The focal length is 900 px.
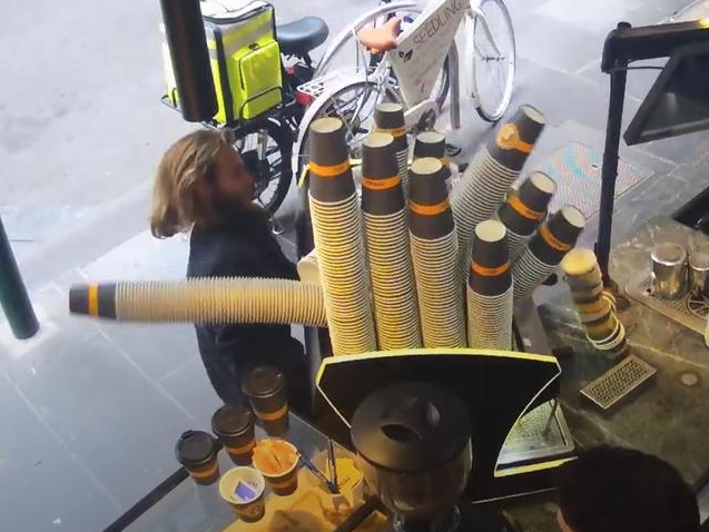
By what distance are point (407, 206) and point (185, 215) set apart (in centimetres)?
109

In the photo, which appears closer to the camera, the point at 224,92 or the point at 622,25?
the point at 622,25

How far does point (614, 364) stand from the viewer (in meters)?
2.01

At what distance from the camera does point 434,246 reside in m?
1.36

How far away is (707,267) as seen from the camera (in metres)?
2.11

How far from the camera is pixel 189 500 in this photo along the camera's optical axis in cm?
181

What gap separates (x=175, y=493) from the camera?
181cm

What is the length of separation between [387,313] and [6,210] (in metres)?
3.46

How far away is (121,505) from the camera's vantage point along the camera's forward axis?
9.85 ft

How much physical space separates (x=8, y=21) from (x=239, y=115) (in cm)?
318

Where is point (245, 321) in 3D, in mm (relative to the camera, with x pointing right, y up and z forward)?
(-175, -89, 1445)

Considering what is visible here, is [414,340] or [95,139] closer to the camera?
[414,340]

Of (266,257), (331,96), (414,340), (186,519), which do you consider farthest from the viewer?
(331,96)

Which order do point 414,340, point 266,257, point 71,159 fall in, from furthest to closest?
1. point 71,159
2. point 266,257
3. point 414,340

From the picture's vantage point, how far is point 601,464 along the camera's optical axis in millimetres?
1390

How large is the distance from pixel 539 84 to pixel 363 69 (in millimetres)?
1345

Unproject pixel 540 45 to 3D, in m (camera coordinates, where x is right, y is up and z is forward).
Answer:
(1.11, 1.32, 5.40)

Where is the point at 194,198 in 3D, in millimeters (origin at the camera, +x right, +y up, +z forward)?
(-412, 173, 2311)

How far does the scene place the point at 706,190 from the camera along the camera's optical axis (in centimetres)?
286

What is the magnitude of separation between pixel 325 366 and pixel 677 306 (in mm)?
1082

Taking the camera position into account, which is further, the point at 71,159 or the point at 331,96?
the point at 71,159

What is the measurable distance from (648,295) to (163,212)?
125 centimetres

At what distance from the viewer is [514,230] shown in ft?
4.87
